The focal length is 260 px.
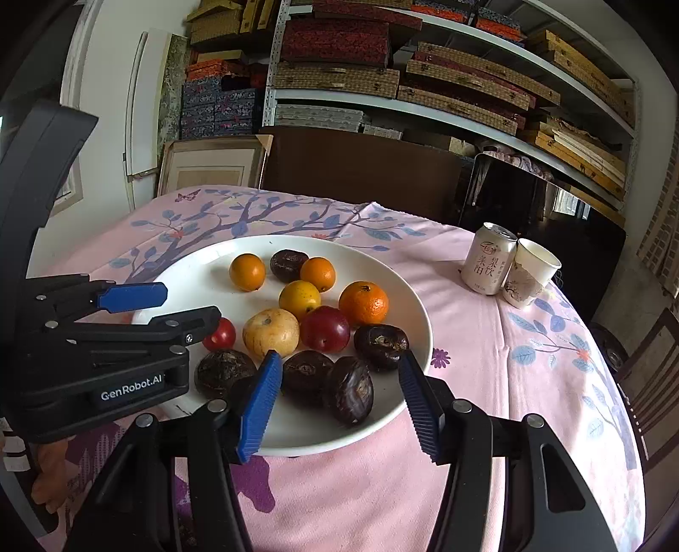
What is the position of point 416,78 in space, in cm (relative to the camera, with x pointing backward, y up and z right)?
(-78.4, 86.9, 31.3)

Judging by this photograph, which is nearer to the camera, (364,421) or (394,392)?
(364,421)

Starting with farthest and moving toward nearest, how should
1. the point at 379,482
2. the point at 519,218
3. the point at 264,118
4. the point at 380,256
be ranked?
1. the point at 264,118
2. the point at 519,218
3. the point at 380,256
4. the point at 379,482

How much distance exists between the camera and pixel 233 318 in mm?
225

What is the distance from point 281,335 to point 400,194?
0.976 m

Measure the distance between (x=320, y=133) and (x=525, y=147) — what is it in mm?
904

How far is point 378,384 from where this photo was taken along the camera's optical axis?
0.612 ft

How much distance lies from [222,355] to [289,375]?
0.046 metres

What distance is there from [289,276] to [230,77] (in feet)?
4.754

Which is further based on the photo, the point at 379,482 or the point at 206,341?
the point at 206,341

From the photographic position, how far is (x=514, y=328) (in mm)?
270

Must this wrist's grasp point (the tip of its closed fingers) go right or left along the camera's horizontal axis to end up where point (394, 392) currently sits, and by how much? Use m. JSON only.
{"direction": "right", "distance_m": 0.036}

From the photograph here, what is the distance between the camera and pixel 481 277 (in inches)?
12.56

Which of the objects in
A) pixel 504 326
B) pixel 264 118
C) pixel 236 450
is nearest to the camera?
pixel 236 450

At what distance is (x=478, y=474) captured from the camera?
0.042 meters

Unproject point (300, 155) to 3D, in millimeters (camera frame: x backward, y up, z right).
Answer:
(-1013, 579, -174)

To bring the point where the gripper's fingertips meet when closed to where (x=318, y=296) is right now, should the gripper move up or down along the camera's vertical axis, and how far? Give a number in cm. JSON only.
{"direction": "up", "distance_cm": 3.1}

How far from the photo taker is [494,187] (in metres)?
0.832

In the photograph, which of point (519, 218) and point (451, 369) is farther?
point (519, 218)

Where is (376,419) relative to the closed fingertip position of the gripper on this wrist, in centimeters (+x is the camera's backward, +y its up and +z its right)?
(-0.9, -3.9, 1.9)

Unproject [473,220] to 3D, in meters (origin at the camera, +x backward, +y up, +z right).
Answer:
(-0.917, 0.275, 0.524)

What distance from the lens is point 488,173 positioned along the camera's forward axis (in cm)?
81.6

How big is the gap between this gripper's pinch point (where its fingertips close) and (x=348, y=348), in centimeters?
8.8

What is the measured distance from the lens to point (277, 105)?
957mm

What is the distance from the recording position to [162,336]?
96mm

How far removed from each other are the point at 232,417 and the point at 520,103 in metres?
1.244

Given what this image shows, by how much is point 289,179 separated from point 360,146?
1.107ft
